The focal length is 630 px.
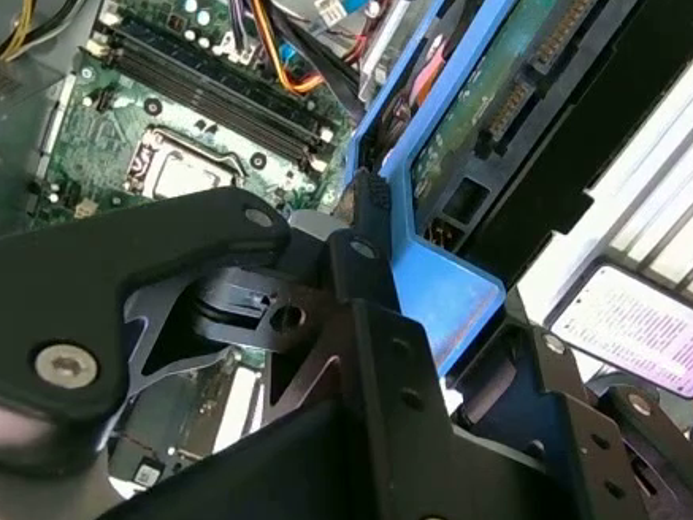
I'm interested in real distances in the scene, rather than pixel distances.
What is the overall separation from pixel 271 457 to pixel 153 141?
1.266 feet

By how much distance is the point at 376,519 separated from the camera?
6.3 centimetres

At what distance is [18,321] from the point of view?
2.76 inches

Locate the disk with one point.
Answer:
[539, 80]

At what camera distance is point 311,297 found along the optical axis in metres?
0.109

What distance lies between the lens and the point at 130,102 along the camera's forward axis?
0.416 metres

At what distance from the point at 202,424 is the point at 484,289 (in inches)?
14.10

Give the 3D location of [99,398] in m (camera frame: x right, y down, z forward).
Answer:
(-0.026, 0.015, 0.067)

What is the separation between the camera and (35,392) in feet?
0.209

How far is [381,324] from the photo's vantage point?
9.1 cm

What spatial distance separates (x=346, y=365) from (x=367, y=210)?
5.9 centimetres

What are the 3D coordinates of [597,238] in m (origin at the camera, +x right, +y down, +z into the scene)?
(0.190, -0.016, 0.467)

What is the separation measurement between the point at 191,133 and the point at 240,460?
0.380 metres

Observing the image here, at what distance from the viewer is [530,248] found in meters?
0.130

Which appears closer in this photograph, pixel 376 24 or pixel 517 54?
pixel 517 54

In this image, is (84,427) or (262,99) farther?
(262,99)

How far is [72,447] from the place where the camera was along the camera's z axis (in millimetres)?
66

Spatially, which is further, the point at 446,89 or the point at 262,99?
the point at 262,99
